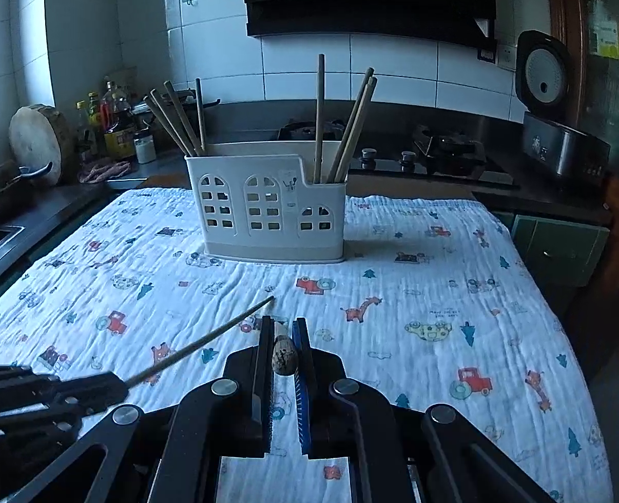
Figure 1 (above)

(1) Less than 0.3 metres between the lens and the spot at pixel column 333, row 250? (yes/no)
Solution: No
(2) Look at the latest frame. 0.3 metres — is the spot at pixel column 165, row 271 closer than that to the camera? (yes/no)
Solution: No
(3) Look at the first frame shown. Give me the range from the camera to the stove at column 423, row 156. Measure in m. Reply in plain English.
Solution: Estimated at 0.872 metres.
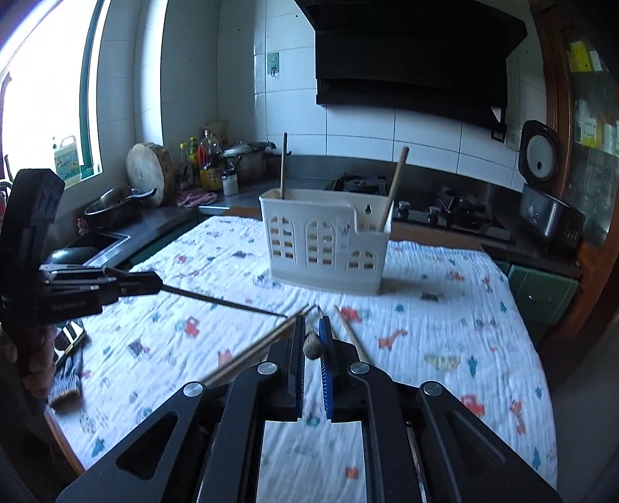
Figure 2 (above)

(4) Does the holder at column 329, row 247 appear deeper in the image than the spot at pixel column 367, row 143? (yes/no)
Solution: No
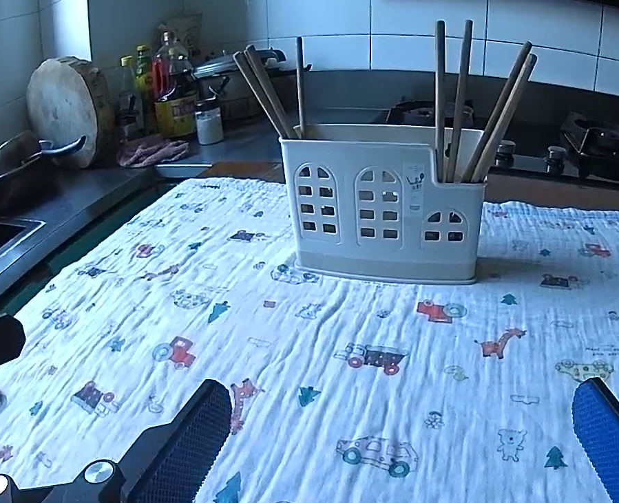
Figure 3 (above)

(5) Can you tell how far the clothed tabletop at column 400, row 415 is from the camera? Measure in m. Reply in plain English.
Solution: It's about 0.275 metres away.
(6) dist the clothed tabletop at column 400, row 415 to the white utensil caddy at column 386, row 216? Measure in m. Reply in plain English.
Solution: About 0.188 metres apart.
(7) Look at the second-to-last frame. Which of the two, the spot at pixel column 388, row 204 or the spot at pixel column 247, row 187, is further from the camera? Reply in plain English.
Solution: I'd go with the spot at pixel column 247, row 187.
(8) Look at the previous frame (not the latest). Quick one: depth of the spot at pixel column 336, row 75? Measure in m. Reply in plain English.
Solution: The depth is 0.797 metres.
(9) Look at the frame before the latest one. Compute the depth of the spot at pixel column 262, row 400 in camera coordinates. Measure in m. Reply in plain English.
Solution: Around 0.064 metres.
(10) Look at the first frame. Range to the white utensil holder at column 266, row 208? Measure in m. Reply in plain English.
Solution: The depth is 0.370 metres.
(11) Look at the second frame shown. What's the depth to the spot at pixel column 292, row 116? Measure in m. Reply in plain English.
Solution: I'd estimate 1.044 metres.
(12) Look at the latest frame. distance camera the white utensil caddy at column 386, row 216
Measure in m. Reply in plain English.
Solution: Estimated at 0.390 metres.
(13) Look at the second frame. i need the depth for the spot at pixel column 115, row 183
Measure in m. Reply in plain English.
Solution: It's 0.852 metres away.
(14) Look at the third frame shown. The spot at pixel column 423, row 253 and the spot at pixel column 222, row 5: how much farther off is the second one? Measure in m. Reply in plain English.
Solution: That's about 0.811 metres.
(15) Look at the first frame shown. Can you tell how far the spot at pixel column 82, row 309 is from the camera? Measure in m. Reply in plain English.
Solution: I'd say 0.321 metres.
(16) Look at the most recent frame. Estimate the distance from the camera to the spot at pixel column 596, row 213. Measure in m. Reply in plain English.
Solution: Roughly 0.504 metres from the viewpoint.
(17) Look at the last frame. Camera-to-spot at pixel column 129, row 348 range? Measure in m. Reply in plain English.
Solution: Close to 0.369 metres.
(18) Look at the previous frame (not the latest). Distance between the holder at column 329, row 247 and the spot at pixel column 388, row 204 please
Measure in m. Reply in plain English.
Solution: I'd say 0.106 metres.
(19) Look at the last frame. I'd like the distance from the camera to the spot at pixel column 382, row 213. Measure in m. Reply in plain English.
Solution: Approximately 0.389 metres.
